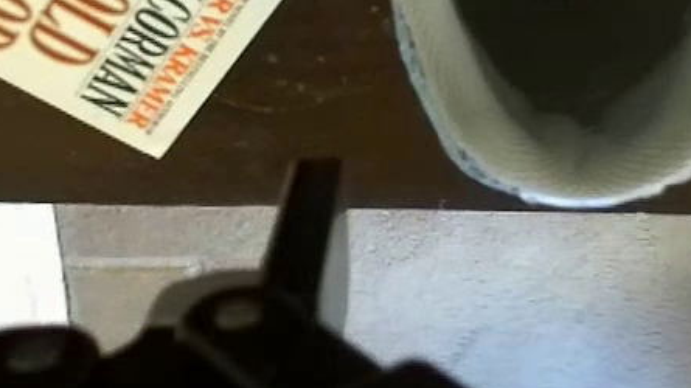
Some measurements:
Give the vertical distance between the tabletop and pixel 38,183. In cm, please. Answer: 0.0 cm
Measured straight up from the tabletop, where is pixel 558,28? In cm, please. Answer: 18.2 cm
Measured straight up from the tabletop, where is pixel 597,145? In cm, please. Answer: 21.8 cm
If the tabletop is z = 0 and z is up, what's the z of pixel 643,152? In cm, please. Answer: 22.3 cm
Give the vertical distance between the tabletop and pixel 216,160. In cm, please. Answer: 0.0 cm
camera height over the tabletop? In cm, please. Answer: 37.9 cm
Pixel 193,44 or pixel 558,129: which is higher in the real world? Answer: pixel 558,129
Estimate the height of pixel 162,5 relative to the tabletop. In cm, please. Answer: 4.7 cm
